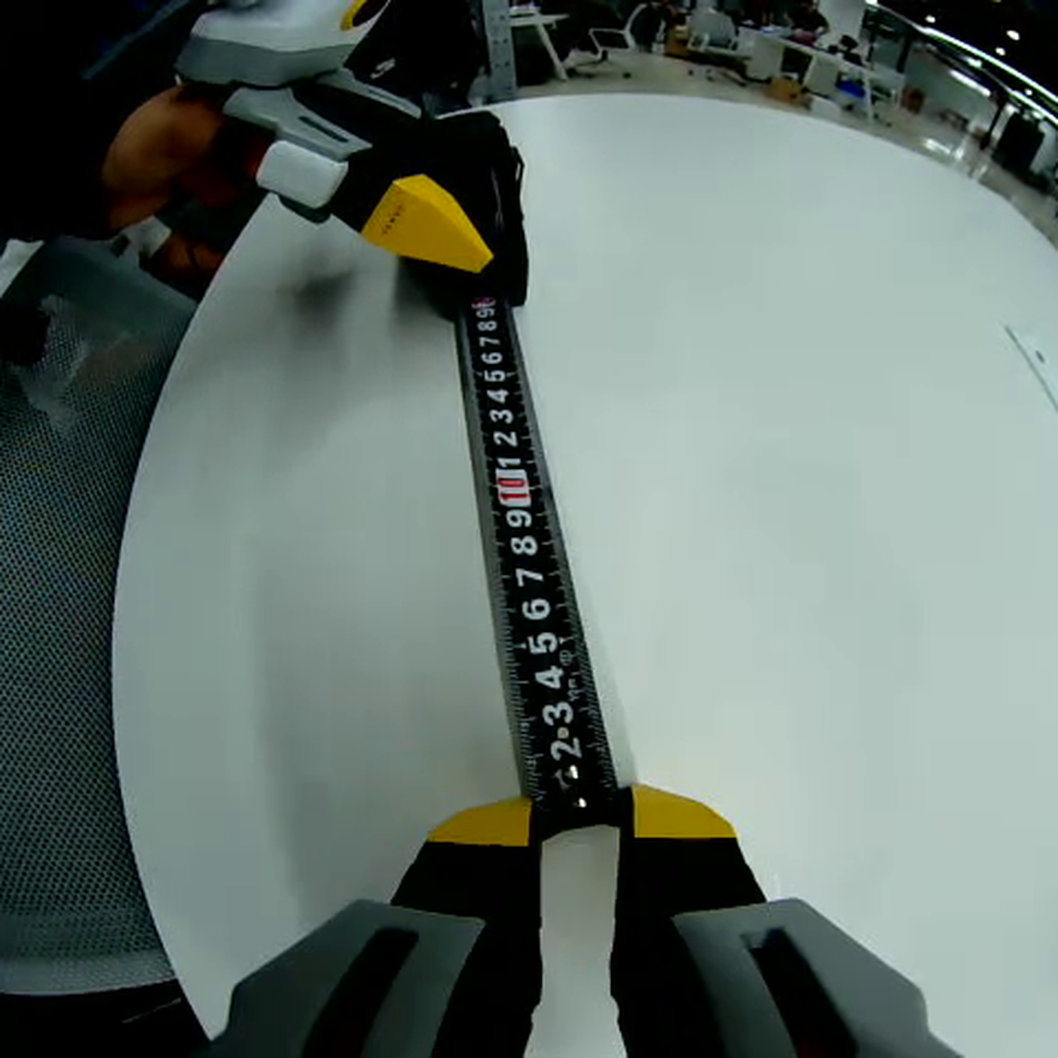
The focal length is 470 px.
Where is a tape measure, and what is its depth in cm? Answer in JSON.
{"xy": [556, 710], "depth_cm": 11.0}
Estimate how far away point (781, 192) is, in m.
0.22
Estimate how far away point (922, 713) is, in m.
0.13
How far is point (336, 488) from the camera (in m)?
0.15
